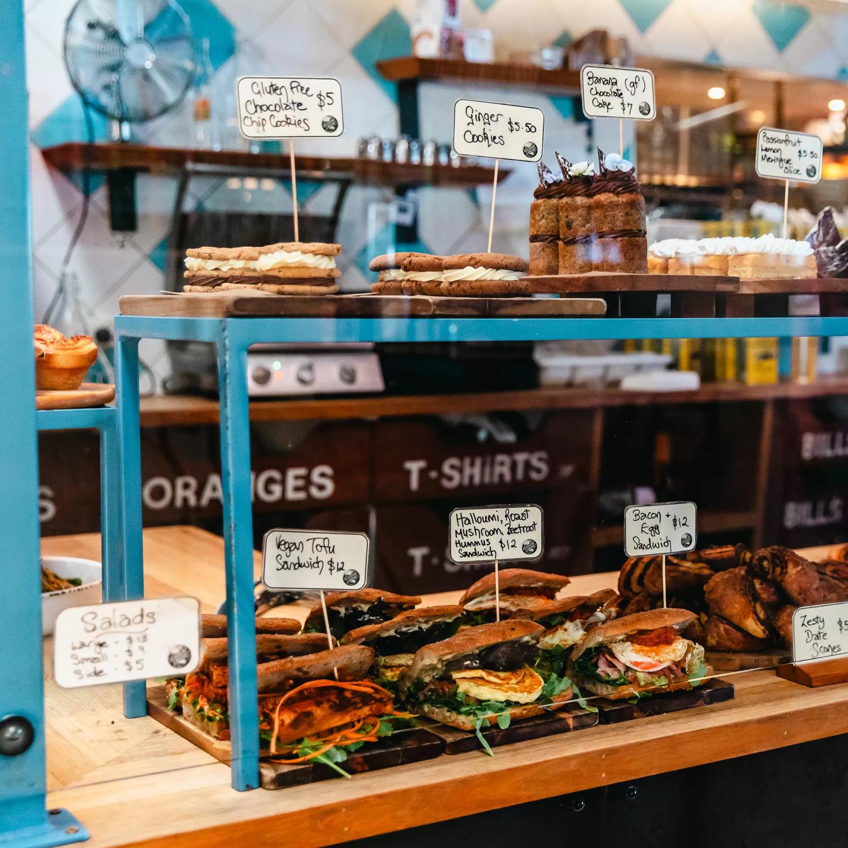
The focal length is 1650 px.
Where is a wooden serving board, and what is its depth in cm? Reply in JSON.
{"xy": [354, 304], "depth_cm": 135.3}
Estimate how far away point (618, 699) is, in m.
1.468
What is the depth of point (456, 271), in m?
1.473
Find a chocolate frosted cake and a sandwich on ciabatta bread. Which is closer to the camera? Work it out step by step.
Chocolate frosted cake: pixel (618, 218), depth ≈ 157.3 cm
Sandwich on ciabatta bread: pixel (481, 676), depth ≈ 141.0 cm
Compare the depths: 141.0 < 157.3
Closer to the camera: sandwich on ciabatta bread
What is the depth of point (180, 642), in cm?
128.4
